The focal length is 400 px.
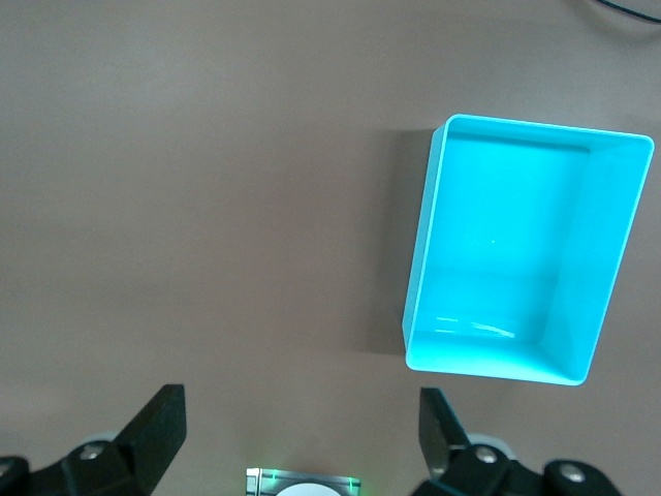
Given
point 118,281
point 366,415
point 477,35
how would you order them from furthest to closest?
1. point 366,415
2. point 118,281
3. point 477,35

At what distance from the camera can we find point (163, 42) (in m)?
0.52

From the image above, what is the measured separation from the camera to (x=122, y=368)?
63.6 cm

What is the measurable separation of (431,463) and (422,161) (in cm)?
47.4

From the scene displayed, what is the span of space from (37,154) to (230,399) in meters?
0.46

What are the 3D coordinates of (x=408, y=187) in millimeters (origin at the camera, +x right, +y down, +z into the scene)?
(106, -87, 562)

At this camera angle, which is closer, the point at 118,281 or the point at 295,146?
the point at 295,146

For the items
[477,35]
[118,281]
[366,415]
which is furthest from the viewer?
[366,415]

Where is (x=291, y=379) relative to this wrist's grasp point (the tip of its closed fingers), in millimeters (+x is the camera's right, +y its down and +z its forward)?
(-55, 148, 475)

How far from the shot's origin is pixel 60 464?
0.10m

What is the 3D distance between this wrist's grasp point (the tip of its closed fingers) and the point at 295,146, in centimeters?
43.7

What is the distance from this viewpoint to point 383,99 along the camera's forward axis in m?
0.53

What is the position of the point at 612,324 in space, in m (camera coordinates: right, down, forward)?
(0.431, 0.116, 0.609)

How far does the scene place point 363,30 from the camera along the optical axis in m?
0.51

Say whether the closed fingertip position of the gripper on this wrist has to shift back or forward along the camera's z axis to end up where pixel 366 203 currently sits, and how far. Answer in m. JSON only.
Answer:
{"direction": "forward", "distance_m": 0.404}

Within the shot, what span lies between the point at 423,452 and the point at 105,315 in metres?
0.61

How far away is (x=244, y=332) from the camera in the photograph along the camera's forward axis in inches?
24.35

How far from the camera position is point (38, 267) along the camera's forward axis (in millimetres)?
595

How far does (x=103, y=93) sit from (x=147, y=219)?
17.7 centimetres

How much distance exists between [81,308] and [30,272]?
0.09m

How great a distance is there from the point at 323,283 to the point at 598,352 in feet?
1.46

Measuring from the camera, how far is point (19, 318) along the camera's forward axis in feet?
2.02

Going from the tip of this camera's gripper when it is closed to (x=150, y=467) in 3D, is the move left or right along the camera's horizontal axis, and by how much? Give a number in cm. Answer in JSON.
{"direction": "left", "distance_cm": 4.5}

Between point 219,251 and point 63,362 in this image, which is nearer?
point 219,251

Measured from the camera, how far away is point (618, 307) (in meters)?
0.60

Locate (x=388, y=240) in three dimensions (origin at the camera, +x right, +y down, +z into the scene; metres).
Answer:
(0.081, -0.014, 0.581)

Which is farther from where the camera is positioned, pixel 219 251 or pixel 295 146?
pixel 219 251
